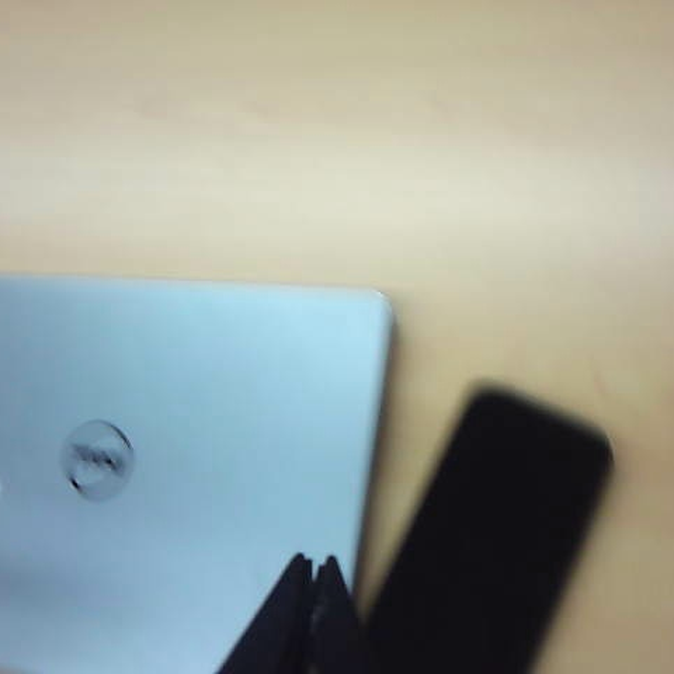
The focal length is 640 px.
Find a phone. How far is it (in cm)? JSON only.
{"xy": [471, 590], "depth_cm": 31.7}
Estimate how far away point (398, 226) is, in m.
0.424
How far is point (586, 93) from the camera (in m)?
0.431
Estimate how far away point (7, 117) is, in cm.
55.4
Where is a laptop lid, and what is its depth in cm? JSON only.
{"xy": [174, 434], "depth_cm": 37.6}
